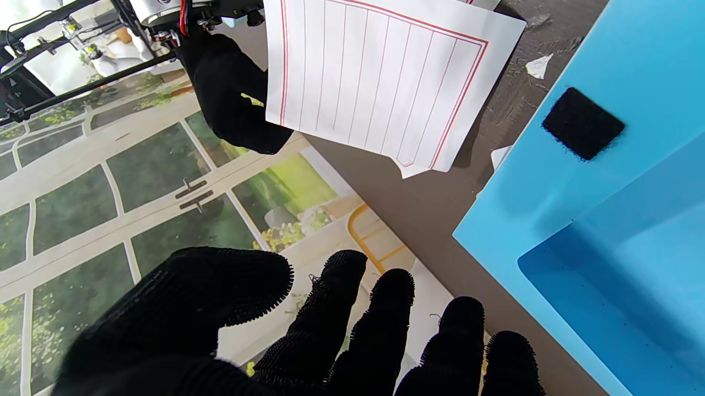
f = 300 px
Seen from the camera, the surface at x=193, y=226 lies at a depth of 22 inches.
The distance from the camera to the surface at x=118, y=36 is 79 inches.
The 3D distance between the surface at x=193, y=226 and the surface at x=87, y=119 comes to 23 inches.
distance from the surface at x=103, y=52 to the surface at x=118, y=36 is roughly 6 inches
From the viewpoint of this photo, the surface at x=623, y=282 is 8 inches away.
